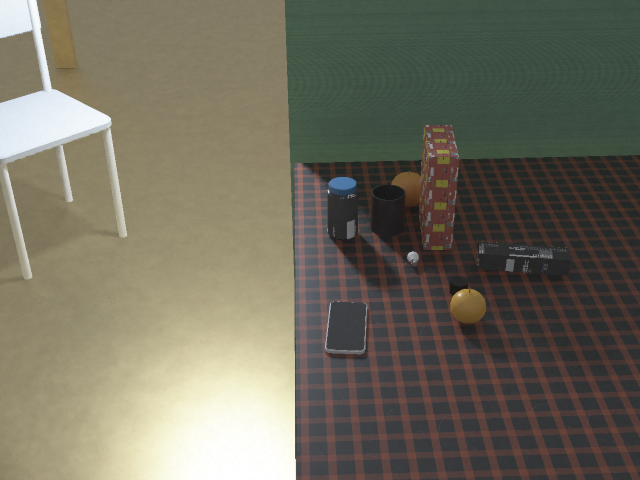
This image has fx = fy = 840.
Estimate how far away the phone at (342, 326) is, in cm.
152.5
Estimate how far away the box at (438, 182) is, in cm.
176.1
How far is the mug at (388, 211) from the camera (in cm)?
187.4
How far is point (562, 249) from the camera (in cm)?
169.3
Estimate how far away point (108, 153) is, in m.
2.893
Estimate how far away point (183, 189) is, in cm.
338.2
